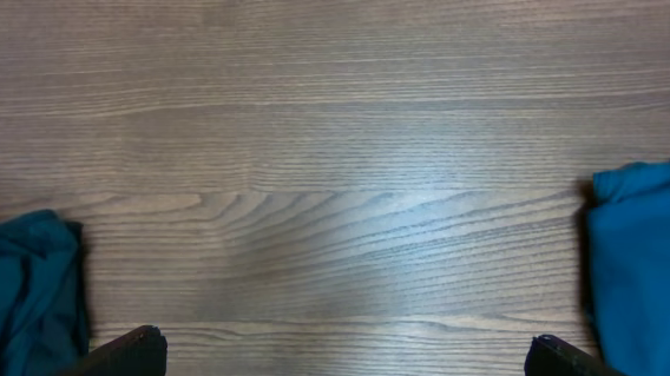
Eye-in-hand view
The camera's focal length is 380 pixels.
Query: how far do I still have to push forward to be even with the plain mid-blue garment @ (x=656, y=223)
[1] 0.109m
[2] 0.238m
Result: 2
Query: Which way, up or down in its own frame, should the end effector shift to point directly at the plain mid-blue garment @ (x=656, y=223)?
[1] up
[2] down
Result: 2
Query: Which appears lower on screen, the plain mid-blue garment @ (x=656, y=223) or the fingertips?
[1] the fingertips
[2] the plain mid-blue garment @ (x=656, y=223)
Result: 1
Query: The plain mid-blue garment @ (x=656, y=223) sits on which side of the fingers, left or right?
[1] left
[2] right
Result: 2
